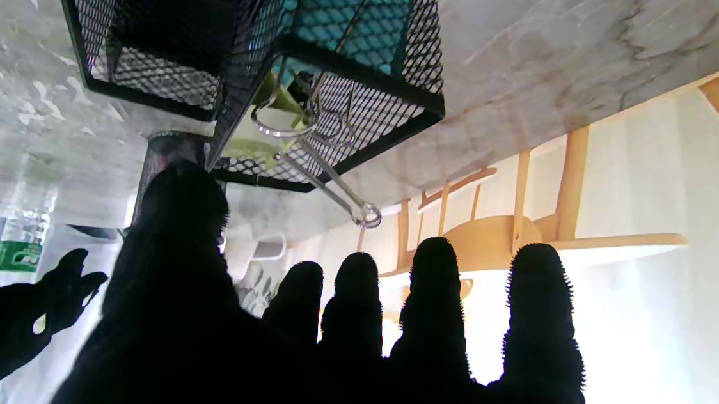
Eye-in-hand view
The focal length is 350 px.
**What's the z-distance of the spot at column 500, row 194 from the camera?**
Around 361 millimetres

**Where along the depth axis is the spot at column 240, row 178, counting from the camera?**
Around 169 millimetres

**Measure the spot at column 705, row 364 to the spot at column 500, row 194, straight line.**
Around 204 millimetres

